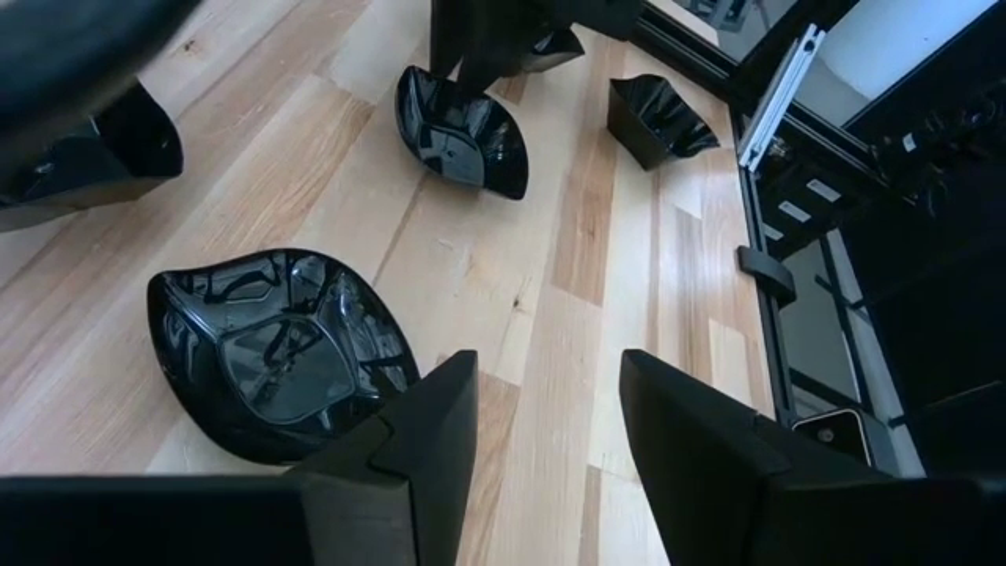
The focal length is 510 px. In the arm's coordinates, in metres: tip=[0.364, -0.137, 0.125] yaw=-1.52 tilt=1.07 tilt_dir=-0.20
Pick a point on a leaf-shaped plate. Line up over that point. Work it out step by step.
Leaf-shaped plate: at (275, 354)
Spot straight below the gripper: (396, 520)
Gap right in the image: about -0.061 m
Gap up in the image: about 0.047 m
Image right, in the arm's axes = (cos(yaw), sin(yaw)) = (cos(-1.52), sin(-1.52)) = (0.051, -0.999)
Image up, in the arm's axes = (-sin(yaw), cos(yaw)) = (0.999, 0.051)
Move = gap right * image right + gap up * image up = -0.061 * (0.051, -0.999) + 0.047 * (0.999, 0.051) = (0.044, 0.063) m
Target = tip + move = (0.364, -0.137) + (0.044, 0.063) = (0.408, -0.074) m
Distance to move = sqrt(0.044^2 + 0.063^2) = 0.077 m
Already lined up (within 0.02 m)? 0.077 >= 0.02, so no
